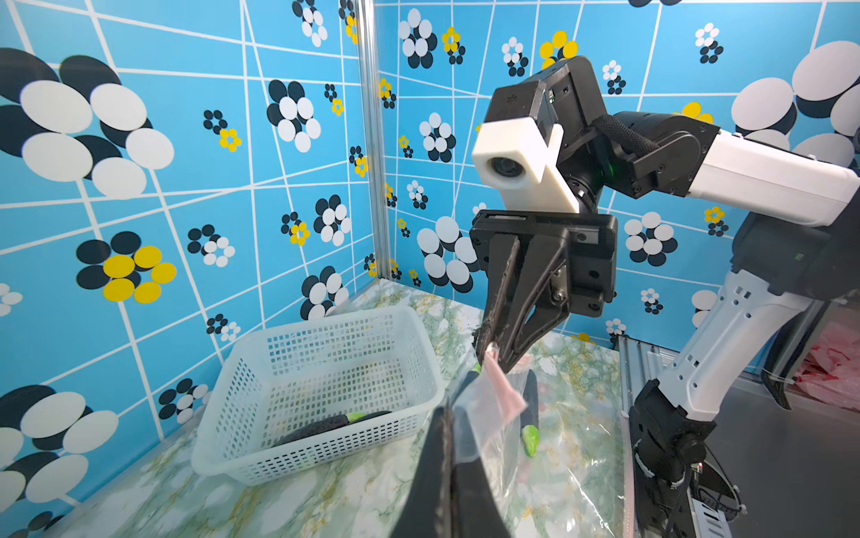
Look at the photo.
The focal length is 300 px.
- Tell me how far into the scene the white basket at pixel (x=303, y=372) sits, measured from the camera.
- 63.8 centimetres
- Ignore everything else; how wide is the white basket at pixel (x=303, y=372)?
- 25.7 centimetres
